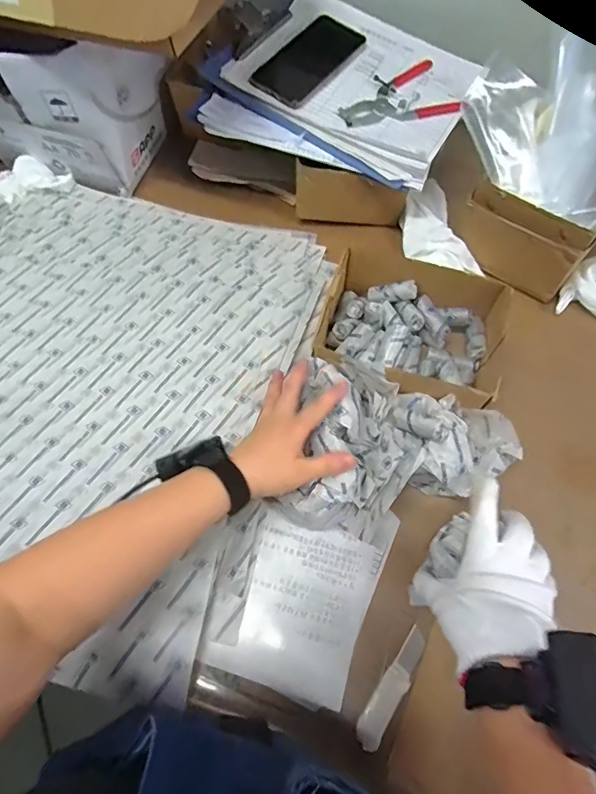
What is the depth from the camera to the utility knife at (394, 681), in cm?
42.5
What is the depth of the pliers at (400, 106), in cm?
58.6
